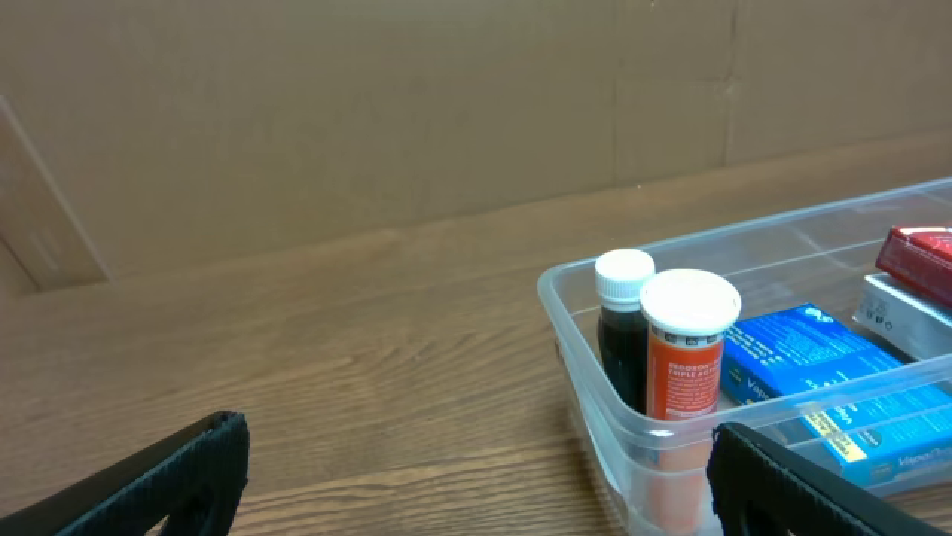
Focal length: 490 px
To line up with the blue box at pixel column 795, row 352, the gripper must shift right.
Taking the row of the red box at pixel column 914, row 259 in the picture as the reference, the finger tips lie below it.
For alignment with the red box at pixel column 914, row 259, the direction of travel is right.
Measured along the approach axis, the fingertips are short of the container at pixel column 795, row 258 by 0.206 m.
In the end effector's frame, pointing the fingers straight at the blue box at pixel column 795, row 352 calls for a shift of 0.183 m right and 0.092 m down.
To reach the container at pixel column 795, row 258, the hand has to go right.
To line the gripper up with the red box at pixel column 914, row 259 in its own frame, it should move 0.258 m right and 0.047 m down.
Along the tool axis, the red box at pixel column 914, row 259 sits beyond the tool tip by 0.186 m.
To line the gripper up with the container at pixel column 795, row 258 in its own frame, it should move 0.201 m right and 0.055 m down.
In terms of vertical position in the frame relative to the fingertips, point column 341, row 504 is further down.
